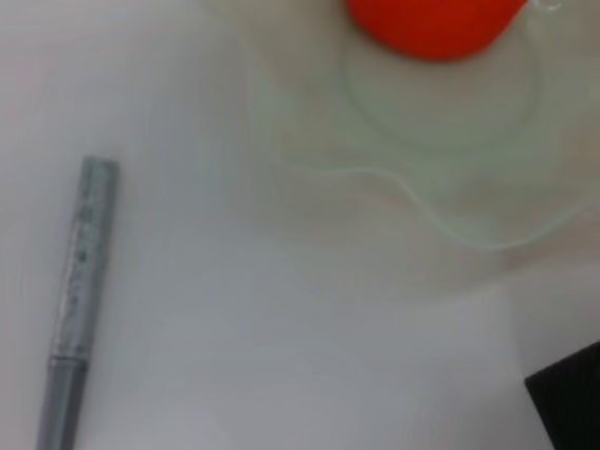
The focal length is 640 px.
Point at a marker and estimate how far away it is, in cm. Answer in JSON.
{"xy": [76, 305], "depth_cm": 22.3}
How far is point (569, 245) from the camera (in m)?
0.26
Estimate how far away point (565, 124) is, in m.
0.27
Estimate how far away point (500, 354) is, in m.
0.24
